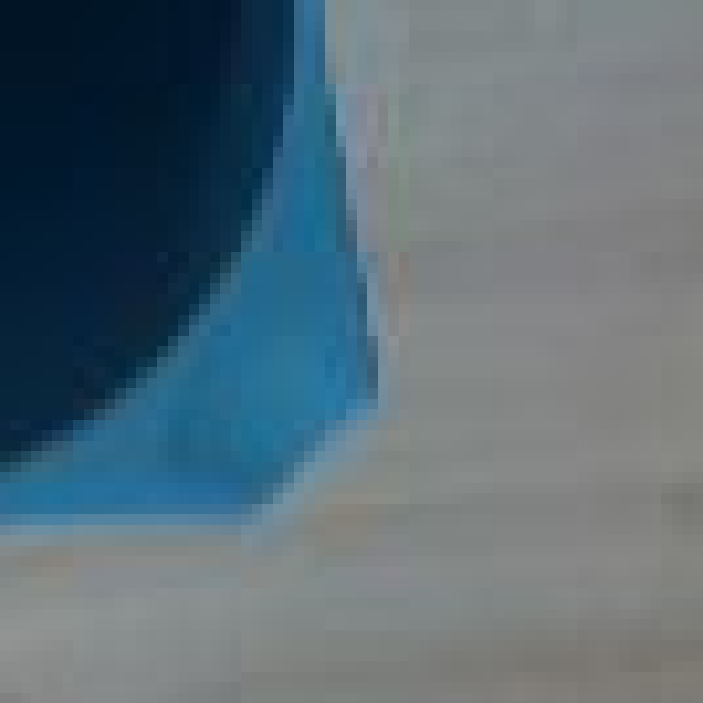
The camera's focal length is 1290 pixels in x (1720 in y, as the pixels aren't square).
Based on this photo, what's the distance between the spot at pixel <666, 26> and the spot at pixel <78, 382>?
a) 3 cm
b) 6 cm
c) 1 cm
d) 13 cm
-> d
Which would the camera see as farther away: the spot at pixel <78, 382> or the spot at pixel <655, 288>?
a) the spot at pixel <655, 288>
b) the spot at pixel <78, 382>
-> a
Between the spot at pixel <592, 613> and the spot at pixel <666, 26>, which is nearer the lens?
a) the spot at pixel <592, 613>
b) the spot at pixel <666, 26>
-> b
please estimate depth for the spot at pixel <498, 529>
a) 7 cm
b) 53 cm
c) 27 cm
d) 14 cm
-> c
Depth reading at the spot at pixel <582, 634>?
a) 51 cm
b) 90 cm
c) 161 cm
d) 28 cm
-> d
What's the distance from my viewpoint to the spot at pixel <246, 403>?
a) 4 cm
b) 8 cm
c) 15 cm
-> c
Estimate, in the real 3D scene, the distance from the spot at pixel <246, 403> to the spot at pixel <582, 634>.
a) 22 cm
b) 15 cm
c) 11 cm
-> b
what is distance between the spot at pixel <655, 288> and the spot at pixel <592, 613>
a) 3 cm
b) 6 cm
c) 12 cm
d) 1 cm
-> b
